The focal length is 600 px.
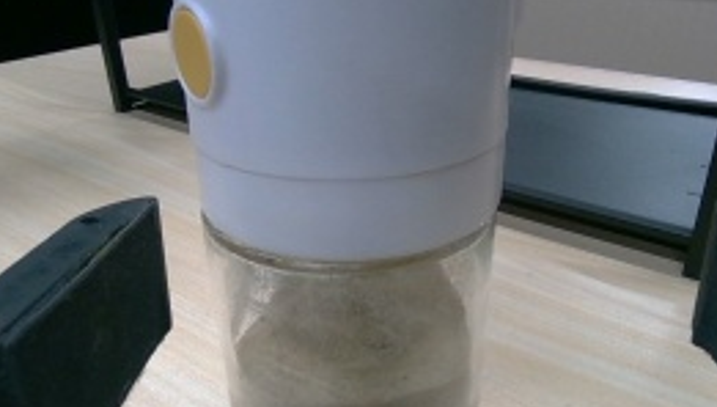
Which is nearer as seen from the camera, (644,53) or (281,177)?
(281,177)

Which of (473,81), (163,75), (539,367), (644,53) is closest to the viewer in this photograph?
(473,81)

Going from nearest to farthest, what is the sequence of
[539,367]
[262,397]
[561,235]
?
[262,397]
[539,367]
[561,235]

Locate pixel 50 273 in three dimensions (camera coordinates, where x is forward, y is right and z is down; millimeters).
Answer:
(73, -37, 8)

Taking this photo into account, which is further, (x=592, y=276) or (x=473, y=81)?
(x=592, y=276)

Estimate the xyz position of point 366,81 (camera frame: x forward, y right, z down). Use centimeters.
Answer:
(9.3, 0.1, -1.9)

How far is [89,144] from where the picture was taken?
412 millimetres

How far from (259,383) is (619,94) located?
0.426 m

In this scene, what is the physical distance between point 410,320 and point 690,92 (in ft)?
1.677

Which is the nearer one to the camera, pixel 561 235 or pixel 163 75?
pixel 561 235

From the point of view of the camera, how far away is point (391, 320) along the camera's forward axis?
0.380ft

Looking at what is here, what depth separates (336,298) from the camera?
0.368 ft

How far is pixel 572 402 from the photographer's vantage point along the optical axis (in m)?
0.198

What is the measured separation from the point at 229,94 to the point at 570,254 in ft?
0.735

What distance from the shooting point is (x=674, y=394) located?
0.659 feet

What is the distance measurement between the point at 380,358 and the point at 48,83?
0.534 m

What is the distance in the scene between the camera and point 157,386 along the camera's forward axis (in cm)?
20.7

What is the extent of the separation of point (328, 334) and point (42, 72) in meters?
0.582

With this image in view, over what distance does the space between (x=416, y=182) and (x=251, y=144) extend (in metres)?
0.029

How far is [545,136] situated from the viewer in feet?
1.311

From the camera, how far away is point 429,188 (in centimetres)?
10.4

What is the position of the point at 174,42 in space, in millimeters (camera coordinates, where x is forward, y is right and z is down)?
(105, -33, -29)

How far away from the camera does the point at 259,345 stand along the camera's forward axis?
0.412ft
